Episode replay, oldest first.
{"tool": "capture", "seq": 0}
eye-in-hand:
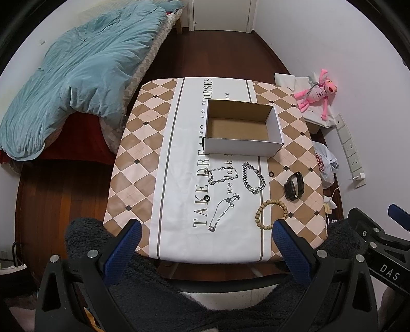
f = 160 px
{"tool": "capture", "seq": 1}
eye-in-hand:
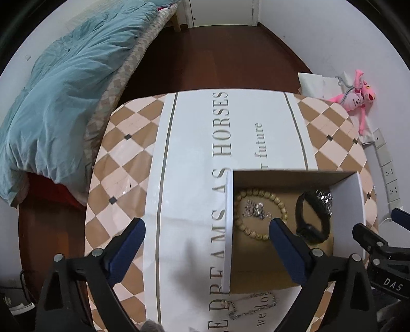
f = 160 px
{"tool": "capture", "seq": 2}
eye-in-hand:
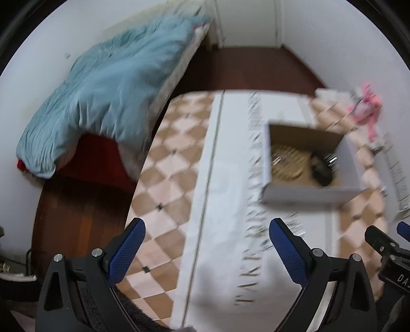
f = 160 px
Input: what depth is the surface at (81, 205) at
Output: Approx. 84.3 centimeters
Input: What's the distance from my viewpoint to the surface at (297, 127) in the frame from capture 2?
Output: Approx. 23.9 centimeters
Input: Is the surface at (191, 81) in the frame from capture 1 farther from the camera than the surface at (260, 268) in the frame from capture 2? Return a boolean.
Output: True
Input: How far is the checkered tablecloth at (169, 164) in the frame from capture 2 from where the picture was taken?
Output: Approx. 32.6 centimeters
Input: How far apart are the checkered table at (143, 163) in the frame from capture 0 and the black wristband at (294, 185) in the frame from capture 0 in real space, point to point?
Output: Approx. 37.1 centimeters
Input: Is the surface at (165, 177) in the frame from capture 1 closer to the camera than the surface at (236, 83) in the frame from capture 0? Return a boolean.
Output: True
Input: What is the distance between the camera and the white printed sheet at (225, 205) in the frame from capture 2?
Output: Approx. 25.9 centimeters
